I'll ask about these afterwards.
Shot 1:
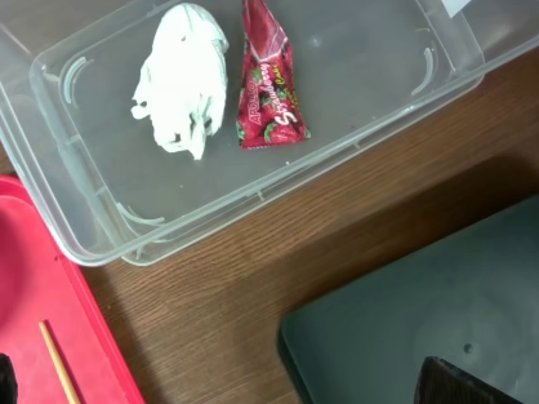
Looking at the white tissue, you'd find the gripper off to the right in this shot.
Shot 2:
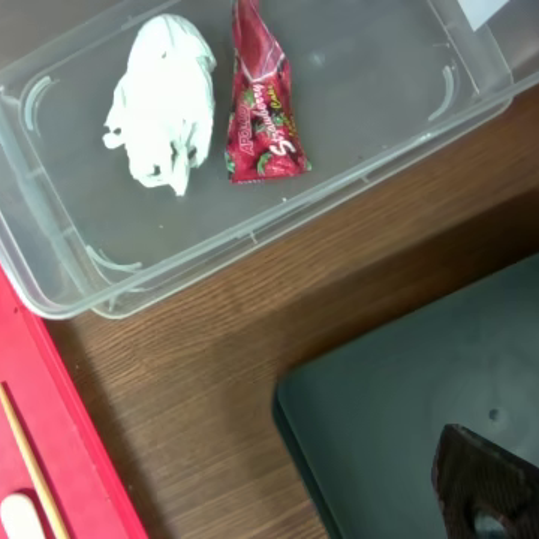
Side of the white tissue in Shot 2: left.
